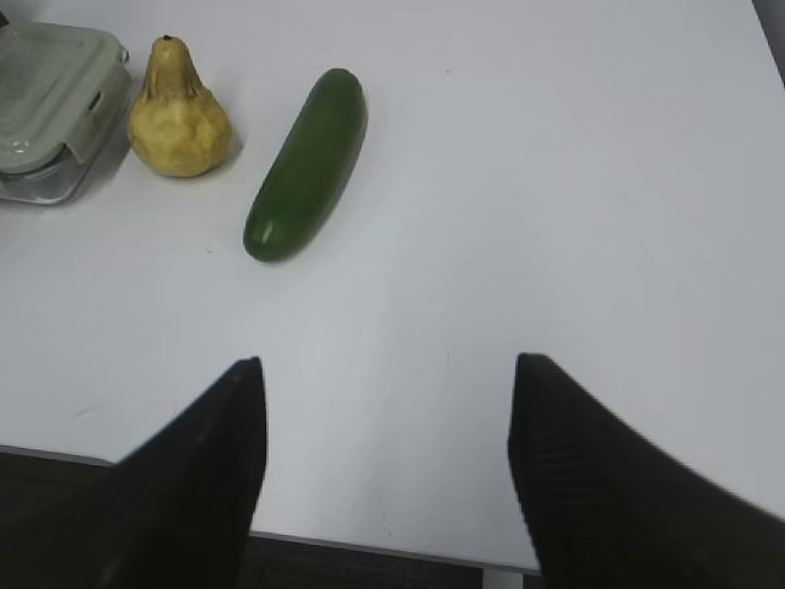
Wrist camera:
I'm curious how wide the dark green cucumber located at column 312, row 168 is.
The physical width of the dark green cucumber located at column 312, row 168 comes out to 4.9 cm.
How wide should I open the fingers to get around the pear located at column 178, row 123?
The width across the pear located at column 178, row 123 works out to 6.2 cm.
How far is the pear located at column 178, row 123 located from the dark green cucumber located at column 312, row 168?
The dark green cucumber located at column 312, row 168 lies at a distance from the pear located at column 178, row 123 of about 9.2 cm.
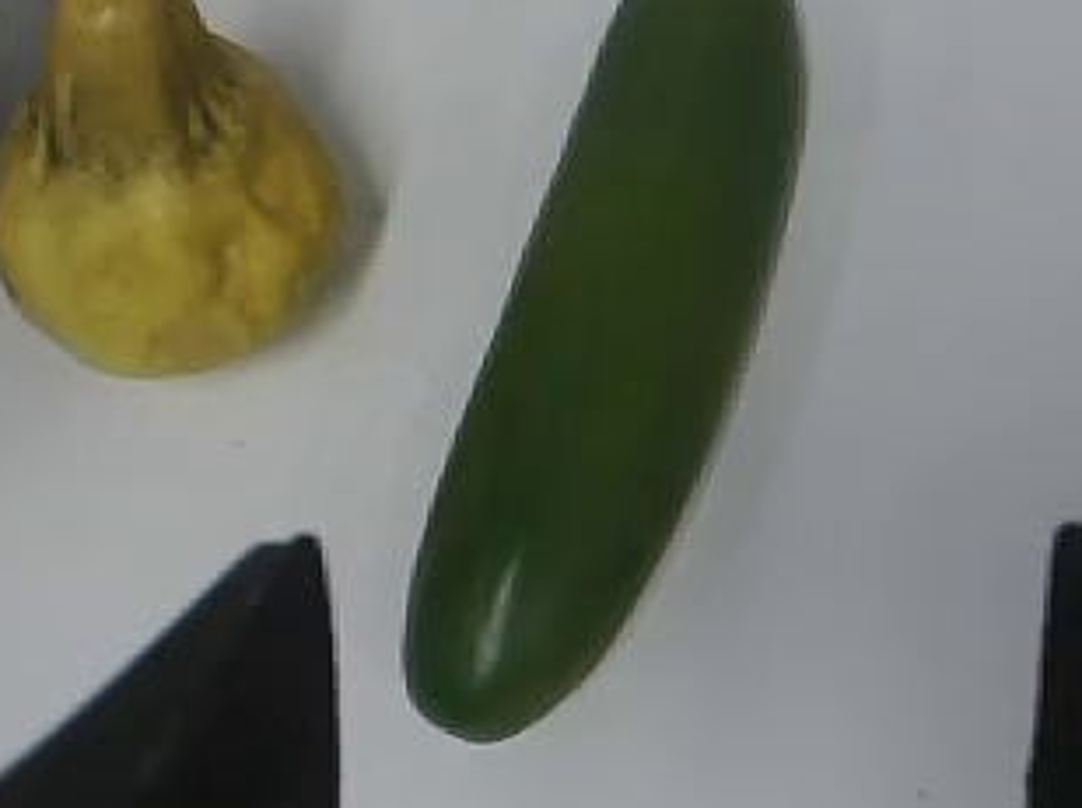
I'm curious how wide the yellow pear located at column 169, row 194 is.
The physical width of the yellow pear located at column 169, row 194 comes out to 6.4 cm.
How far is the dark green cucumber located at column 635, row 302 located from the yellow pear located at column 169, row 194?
The yellow pear located at column 169, row 194 lies at a distance from the dark green cucumber located at column 635, row 302 of about 8.8 cm.
